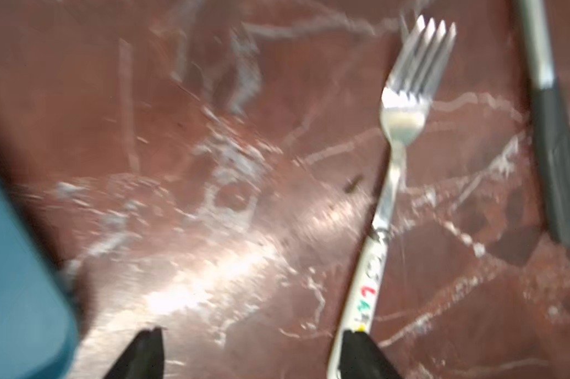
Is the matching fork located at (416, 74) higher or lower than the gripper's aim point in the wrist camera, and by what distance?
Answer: Up 0.034 metres.
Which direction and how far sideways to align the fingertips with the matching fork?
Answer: Right 0.080 metres.
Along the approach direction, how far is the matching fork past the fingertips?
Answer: 0.112 metres.
